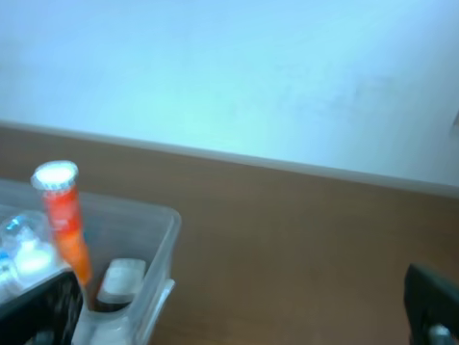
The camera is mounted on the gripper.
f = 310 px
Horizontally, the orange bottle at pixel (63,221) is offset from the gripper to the left.
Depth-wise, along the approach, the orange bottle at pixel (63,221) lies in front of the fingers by 172 mm.
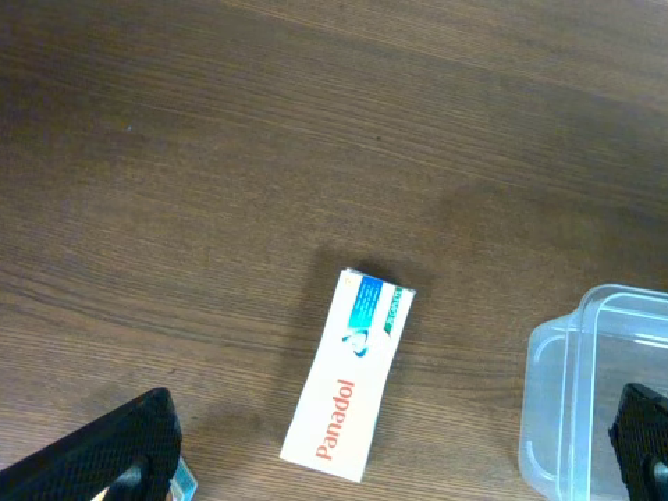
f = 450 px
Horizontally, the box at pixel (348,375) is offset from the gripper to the left.
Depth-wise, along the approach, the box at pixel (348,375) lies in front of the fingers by 147 mm.
